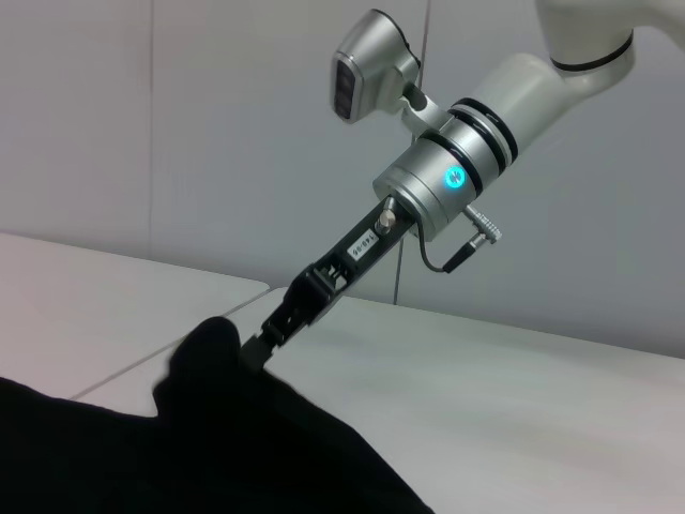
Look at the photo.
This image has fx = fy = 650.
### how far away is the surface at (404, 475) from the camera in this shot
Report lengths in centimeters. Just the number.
45.5

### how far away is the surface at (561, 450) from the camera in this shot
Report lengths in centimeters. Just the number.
51.1

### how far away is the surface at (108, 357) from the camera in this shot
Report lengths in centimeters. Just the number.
60.7

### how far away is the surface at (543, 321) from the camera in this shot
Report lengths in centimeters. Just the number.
80.2

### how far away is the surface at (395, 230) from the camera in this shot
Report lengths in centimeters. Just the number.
47.3

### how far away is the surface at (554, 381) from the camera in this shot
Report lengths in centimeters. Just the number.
63.9

